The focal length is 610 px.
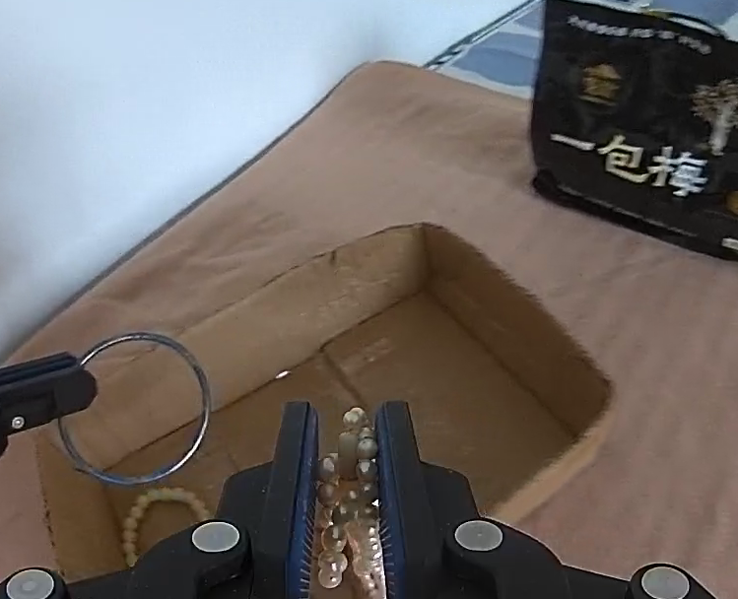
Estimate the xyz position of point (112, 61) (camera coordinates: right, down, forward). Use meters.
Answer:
(-0.191, -0.177, 0.401)

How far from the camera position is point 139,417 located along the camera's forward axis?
0.326m

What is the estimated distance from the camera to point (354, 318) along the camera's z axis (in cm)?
37.4

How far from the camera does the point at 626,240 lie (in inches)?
15.84

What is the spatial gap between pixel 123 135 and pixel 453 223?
264 mm

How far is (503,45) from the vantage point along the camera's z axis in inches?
25.99

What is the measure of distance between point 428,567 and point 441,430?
0.251 metres

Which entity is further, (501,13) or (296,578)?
(501,13)

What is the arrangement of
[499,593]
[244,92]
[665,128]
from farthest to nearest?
[244,92] > [665,128] > [499,593]

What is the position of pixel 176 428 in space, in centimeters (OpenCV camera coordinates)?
(-11.3, 7.7, 34.3)

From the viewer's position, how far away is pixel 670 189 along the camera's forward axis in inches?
14.49

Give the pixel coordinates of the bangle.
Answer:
[141,420]

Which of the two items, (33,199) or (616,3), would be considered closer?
(33,199)

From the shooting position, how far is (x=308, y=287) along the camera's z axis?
0.348 metres

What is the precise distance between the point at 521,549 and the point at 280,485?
40 mm

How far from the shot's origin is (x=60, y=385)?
0.210 m

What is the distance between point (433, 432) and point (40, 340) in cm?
29.9

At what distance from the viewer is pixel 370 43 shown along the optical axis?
59.3cm

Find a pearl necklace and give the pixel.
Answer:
(347,495)
